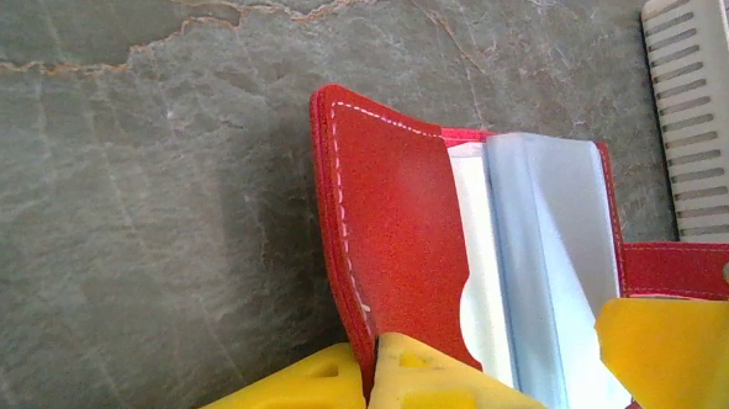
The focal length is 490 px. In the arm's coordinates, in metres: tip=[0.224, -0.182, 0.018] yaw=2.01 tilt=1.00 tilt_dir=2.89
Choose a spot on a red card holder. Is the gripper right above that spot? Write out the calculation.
Red card holder: pixel (385, 187)
Where the gripper would land: (341, 361)
Error right in the image ≈ 0.001 m
Error up in the image ≈ 0.035 m
Image right, in the arm's axes = (cos(yaw), sin(yaw)) = (cos(2.01), sin(2.01)) = (-0.425, 0.905)
Image up, in the arm's axes = (-sin(yaw), cos(yaw)) = (-0.905, -0.425)
Move = error right × image right + error up × image up = 0.001 × (-0.425, 0.905) + 0.035 × (-0.905, -0.425) = (-0.032, -0.014) m
New position = tip + move = (0.224, -0.182) + (-0.032, -0.014) = (0.192, -0.196) m
Distance to move = √((-0.032)² + (-0.014)²) = 0.035 m
Lined up (within 0.02 m)? 0.035 ≥ 0.02, so no
